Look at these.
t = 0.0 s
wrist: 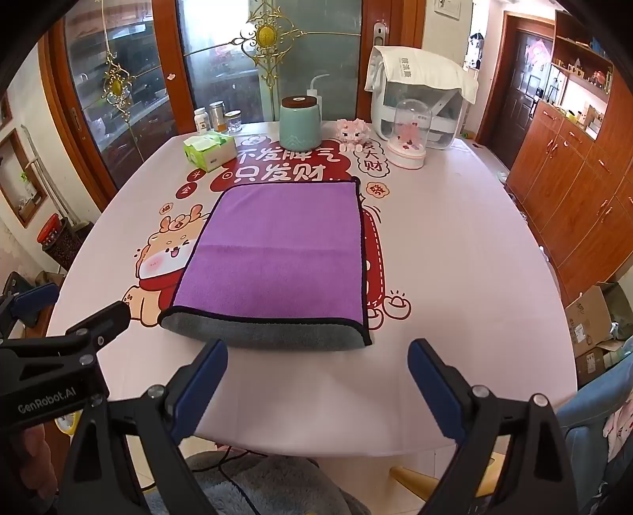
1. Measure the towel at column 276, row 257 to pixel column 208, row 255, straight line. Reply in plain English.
roughly 0.120 m
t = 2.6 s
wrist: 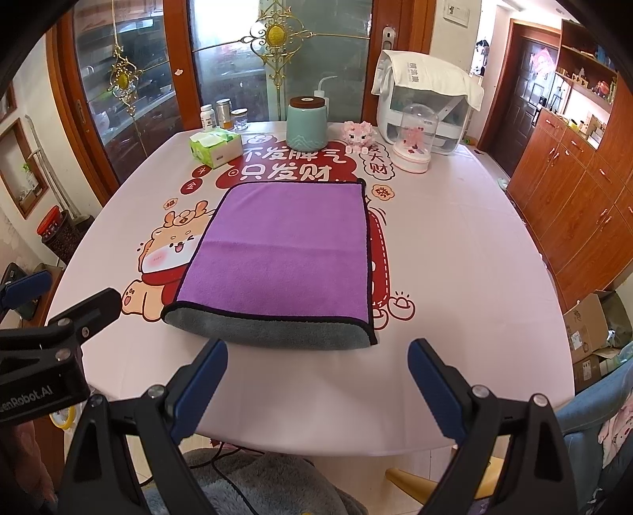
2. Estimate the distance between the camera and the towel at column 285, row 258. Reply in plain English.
The camera is 0.373 m from the towel at column 285, row 258.
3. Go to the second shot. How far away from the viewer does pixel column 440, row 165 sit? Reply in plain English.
Close to 0.583 m.
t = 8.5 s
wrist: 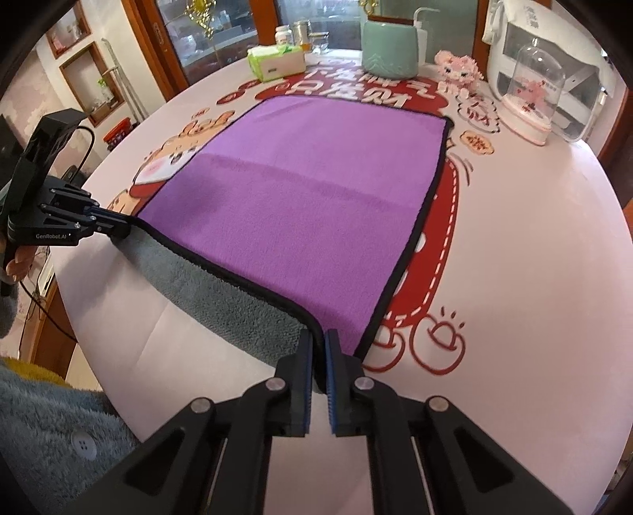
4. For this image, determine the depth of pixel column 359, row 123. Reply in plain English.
0.255 m.
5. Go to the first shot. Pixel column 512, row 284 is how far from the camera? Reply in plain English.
The depth is 0.345 m.
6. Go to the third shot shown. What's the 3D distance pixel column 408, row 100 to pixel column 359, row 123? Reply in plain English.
Around 0.130 m, point to point.
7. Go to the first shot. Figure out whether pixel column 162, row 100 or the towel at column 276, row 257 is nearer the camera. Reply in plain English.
It looks like the towel at column 276, row 257 is nearer.
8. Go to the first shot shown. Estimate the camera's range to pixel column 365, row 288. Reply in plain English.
That's 0.344 m.
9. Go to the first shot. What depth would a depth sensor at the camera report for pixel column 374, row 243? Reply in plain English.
Estimated at 0.396 m.
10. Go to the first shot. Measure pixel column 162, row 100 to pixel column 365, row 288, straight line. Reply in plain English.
I'd say 2.252 m.
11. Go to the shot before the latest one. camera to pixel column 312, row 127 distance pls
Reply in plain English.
That's 0.519 m.
